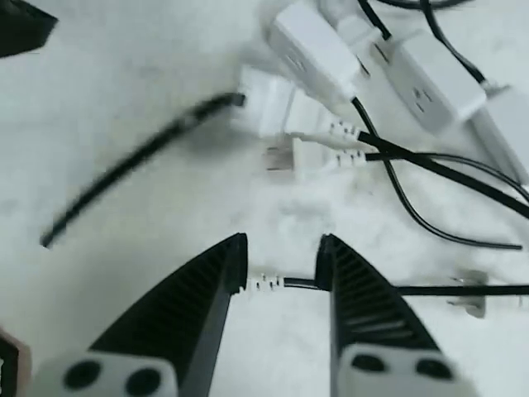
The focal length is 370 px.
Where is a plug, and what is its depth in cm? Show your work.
Pixel: (440, 93)
Opposite edges: (395, 43), (464, 120)
Size in the image = sqrt((464 - 395)**2 + (120 - 43)**2) = 103 px
Actual size ~ 5.3 cm
Distance = focal length * actual size / size in the image = 370 * 5.3 / 103 = 19.0 cm
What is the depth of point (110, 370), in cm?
7.2
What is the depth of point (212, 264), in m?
0.12
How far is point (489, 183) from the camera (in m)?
0.21
